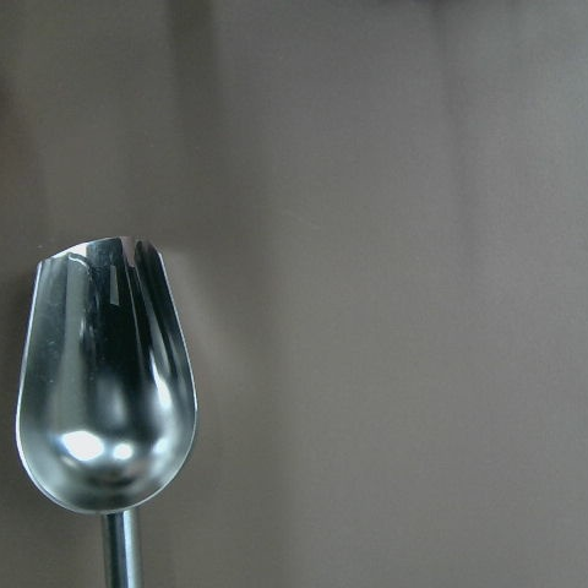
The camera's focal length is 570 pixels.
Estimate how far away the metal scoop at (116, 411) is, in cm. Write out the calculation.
True span ≈ 9.2 cm
Opposite edges: (19, 400), (195, 421)
Span in pixels = √((195 − 19)² + (421 − 400)²) = 177 px
Depth = focal length × true span ÷ span in pixels = 570 × 9.2 ÷ 177 = 29.6 cm
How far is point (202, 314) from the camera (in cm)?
33.1
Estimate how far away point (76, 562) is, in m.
0.344
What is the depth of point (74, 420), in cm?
30.0
